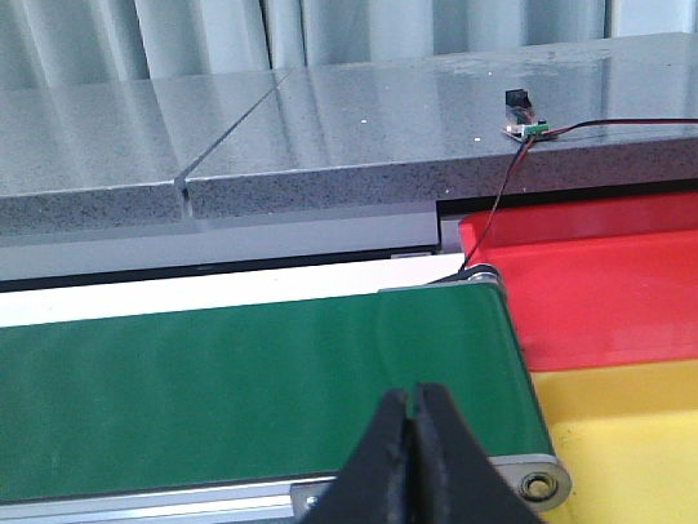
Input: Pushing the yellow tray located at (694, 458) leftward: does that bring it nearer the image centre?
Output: yes
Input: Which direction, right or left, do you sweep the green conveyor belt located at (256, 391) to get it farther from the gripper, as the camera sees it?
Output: left
